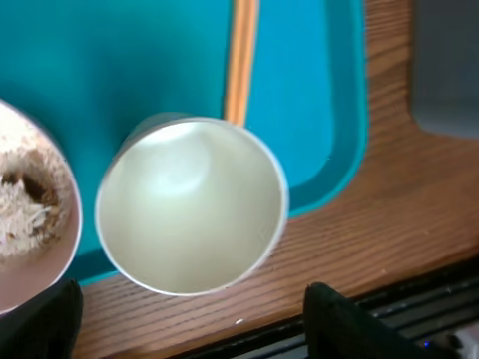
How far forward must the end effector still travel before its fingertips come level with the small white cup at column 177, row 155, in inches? Something like 4.0in.
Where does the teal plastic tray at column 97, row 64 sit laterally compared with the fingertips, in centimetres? Approximately 5.4cm left.
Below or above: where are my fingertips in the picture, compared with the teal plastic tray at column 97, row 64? The fingertips appear below the teal plastic tray at column 97, row 64 in the picture.
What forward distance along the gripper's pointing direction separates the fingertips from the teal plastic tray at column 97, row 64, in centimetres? About 12.0cm.
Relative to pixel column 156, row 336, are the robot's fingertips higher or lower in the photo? In the photo, the robot's fingertips appear higher than pixel column 156, row 336.
